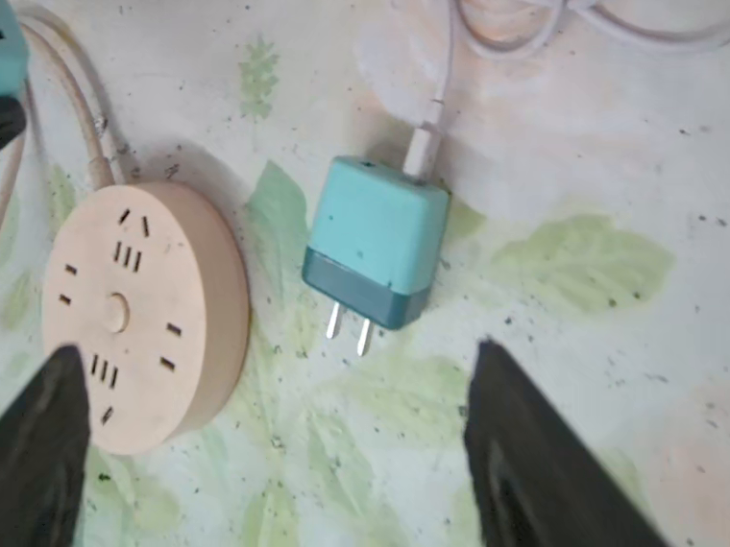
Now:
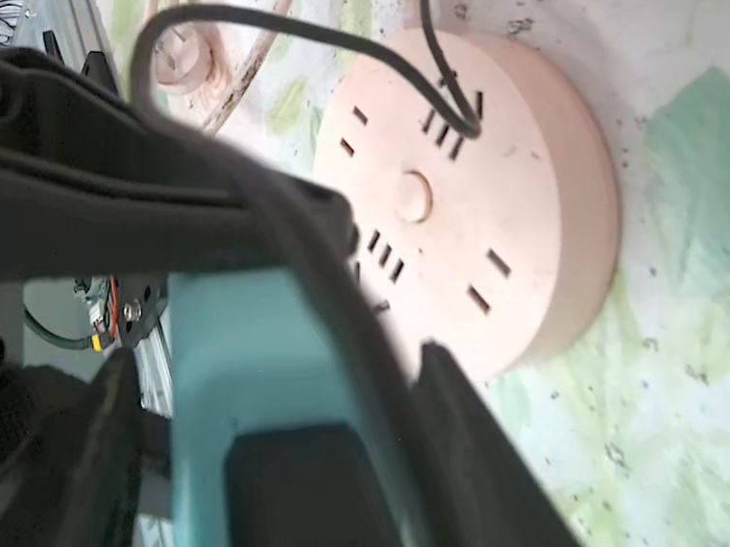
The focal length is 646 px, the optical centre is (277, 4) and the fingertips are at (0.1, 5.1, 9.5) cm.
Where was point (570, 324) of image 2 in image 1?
[228, 357]
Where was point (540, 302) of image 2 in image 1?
[200, 342]
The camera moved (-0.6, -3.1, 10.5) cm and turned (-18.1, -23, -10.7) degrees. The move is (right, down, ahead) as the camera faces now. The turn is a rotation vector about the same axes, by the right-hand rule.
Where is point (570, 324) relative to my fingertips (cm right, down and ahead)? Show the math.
Same point in image 1: (228, 357)
Lens distortion: small
Without the rotation = (228, 357) rotated by (18.1, 23, 10.7) degrees = (443, 140)
Parallax in y = 140 - 324 = -184 px
Pixels from centre = 140 - 4 = 136 px
Depth = (focal length * move down - pixels from centre * move ahead) / parallax = (646 * (-3.1) - 136 * 10.5) / (-184) = (-2002.6 - 1428) / (-184) = -3430.6 / (-184) = 18.6 cm
Right of the camera ≈ 8.4 cm
Down from the camera ≈ 8.6 cm
Offset = (right, down, depth) - fingertips = (8.4, 8.6, 18.6) - (0.1, 5.1, 9.5) = (8.3, 3.5, 9.1) cm
Between the fingers? no
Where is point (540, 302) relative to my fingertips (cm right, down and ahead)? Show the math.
Same point in image 1: (200, 342)
Lens distortion: small
Without the rotation = (200, 342) rotated by (18.1, 23, 10.7) degrees = (420, 120)
Parallax in y = 120 - 302 = -182 px
Pixels from centre = 120 - 4 = 116 px
Depth = (focal length * move down - pixels from centre * move ahead) / parallax = (646 * (-3.1) - 116 * 10.5) / (-182) = (-2002.6 - 1218) / (-182) = -3220.6 / (-182) = 17.7 cm
Right of the camera ≈ 7.2 cm
Down from the camera ≈ 7.6 cm
Offset = (right, down, depth) - fingertips = (7.2, 7.6, 17.7) - (0.1, 5.1, 9.5) = (7.1, 2.5, 8.2) cm
Between the fingers? no
